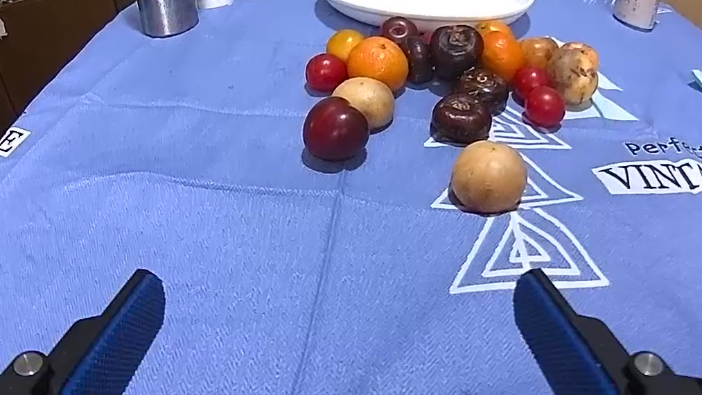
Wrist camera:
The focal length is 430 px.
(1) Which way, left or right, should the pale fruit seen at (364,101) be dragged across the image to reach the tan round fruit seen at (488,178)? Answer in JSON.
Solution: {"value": "right"}
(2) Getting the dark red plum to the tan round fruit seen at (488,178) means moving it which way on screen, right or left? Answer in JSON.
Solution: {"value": "right"}
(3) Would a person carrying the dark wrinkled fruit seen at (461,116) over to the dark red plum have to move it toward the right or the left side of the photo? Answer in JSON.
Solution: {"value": "left"}
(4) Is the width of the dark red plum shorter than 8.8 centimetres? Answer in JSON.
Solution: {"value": true}
